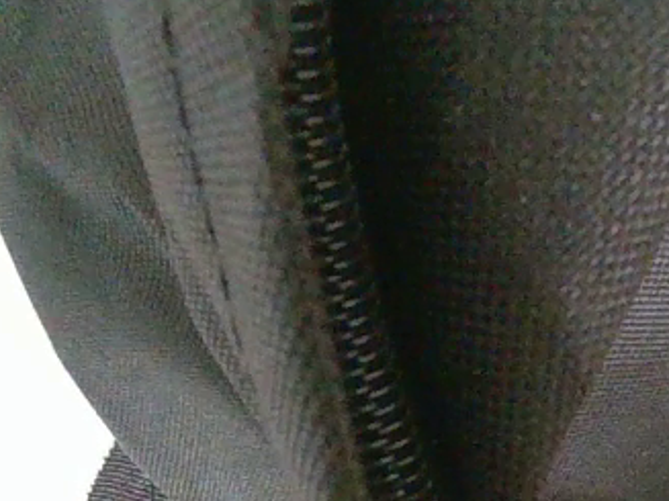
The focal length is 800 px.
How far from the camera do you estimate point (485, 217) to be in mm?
66

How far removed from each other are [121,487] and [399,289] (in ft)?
0.42

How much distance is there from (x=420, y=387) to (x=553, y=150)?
0.02m

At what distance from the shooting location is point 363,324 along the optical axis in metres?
0.07

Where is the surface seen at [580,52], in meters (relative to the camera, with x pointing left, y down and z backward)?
(-0.019, -0.015, -0.062)

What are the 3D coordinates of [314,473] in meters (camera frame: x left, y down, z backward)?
(0.002, 0.019, -0.066)

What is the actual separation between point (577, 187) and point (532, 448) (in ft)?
0.08

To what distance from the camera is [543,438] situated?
68mm

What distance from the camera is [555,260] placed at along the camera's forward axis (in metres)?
0.07

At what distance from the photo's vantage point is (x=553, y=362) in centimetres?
6.7

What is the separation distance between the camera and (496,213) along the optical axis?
6.6 centimetres

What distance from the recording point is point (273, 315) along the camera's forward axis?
6.5 centimetres

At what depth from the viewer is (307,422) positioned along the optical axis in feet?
0.21

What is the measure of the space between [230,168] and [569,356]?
0.106 ft

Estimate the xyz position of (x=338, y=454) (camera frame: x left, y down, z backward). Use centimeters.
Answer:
(0.0, 1.7, -6.5)

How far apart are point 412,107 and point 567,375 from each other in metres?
0.03

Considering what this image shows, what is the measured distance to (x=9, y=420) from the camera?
0.566 ft
